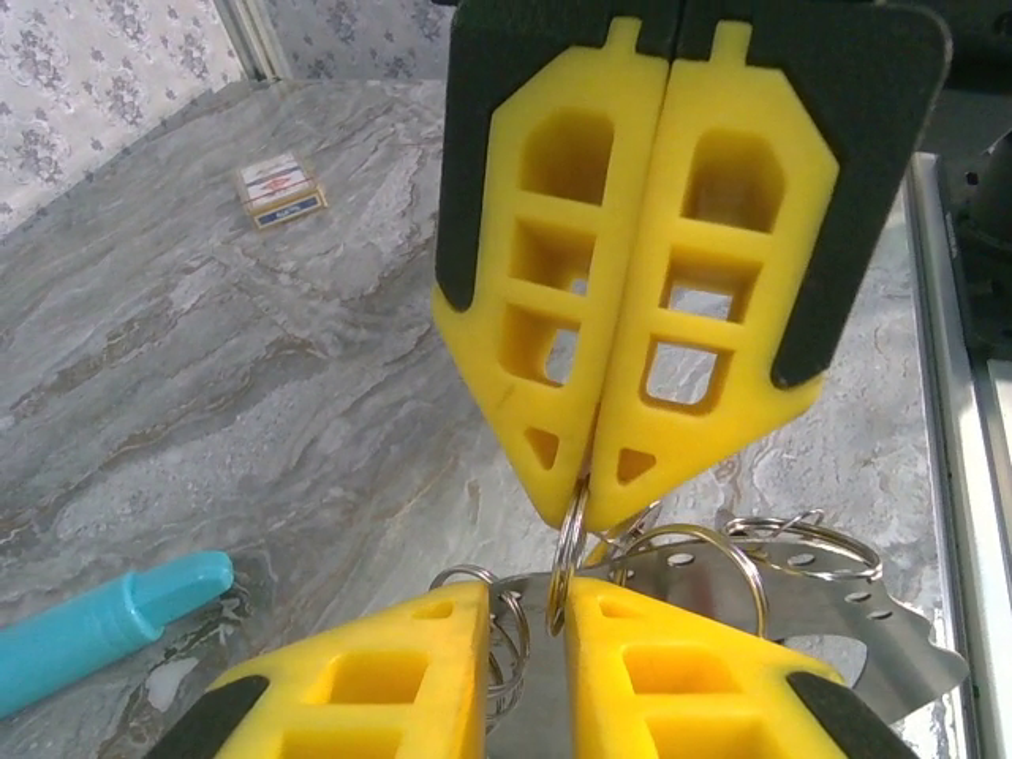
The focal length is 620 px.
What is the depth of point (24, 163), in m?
0.570
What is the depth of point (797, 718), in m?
0.056
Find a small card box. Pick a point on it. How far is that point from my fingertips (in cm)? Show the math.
Where the fingertips would meet: pixel (522, 614), depth ≈ 9.3 cm
Small card box: pixel (279, 190), depth ≈ 49.4 cm
Ahead = object depth − fingertip depth = 49.4 − 9.3 = 40.1 cm
Right of the fingertips ≈ -18.9 cm
Down from the fingertips ≈ -18.7 cm
Total distance = √(ahead² + right² + down²) = √(40.1² + (-18.9)² + (-18.7)²) = 48.1 cm
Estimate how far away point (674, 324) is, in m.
0.078
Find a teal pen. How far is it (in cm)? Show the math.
Position in the image: (51, 649)
Edge pixels: (91, 591), (124, 657)
Size in the image = √((124 − 91)² + (657 − 591)²) = 74 px
Physical size ≈ 3.1 cm
Depth = focal length × physical size / size in the image = 620 × 3.1 / 74 = 26.0 cm
